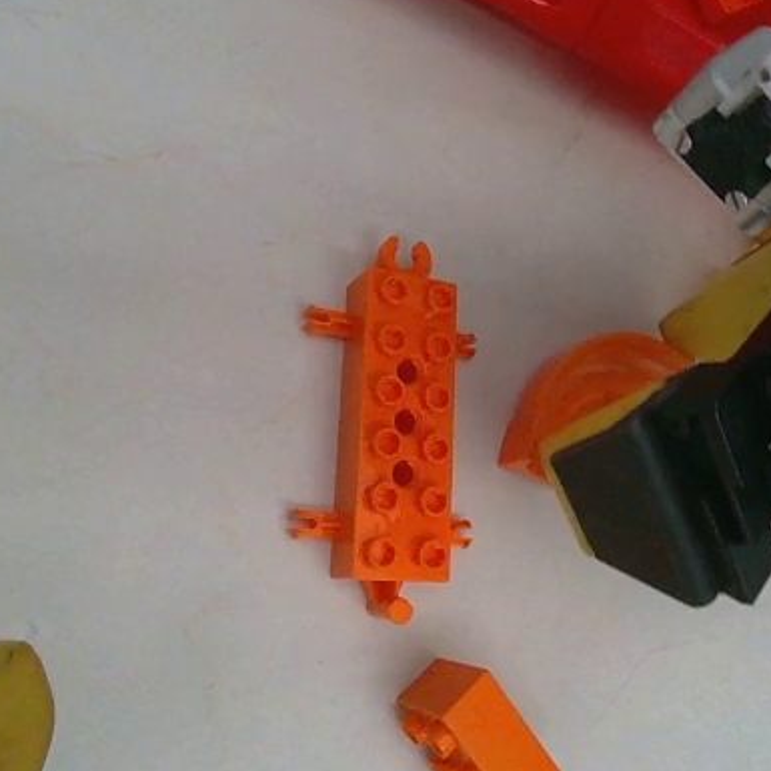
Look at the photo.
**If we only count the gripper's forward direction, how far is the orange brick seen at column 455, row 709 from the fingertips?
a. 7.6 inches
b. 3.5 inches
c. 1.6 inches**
b

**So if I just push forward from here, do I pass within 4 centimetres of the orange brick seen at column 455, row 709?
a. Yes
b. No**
b

